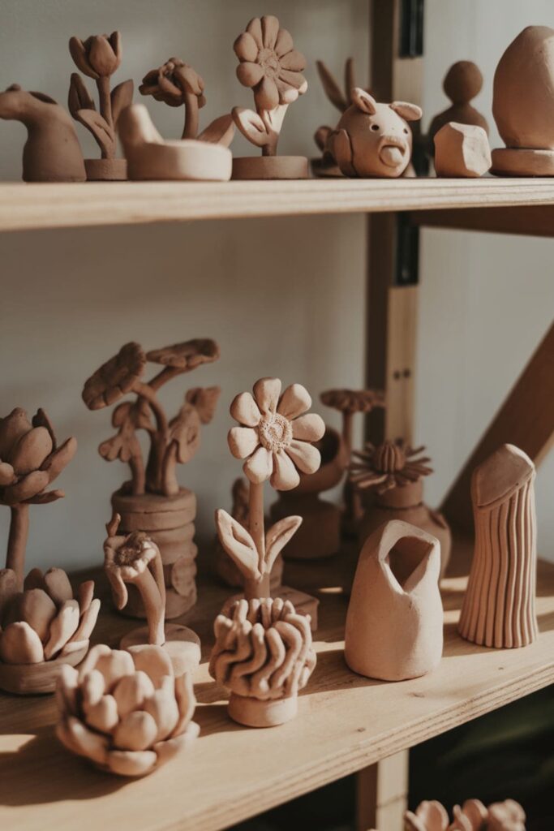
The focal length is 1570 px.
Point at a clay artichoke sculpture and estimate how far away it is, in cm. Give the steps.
Location: (126, 711)
Endpoints: (56, 699), (199, 727)
Apparent size = √((199 - 56)² + (727 - 699)²) = 146 px
Real size ≈ 8.0 cm
Distance = focal length · real size / apparent size = 1570 · 8.0 / 146 = 86.0 cm
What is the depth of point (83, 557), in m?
1.165
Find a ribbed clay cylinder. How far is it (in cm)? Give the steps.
Location: (502, 553)
Endpoints: (498, 648), (507, 445)
Apparent size = √((507 - 498)² + (648 - 445)²) = 203 px
Real size ≈ 13.1 cm
Distance = focal length · real size / apparent size = 1570 · 13.1 / 203 = 101.3 cm
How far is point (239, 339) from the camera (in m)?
1.208
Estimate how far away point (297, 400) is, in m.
0.951
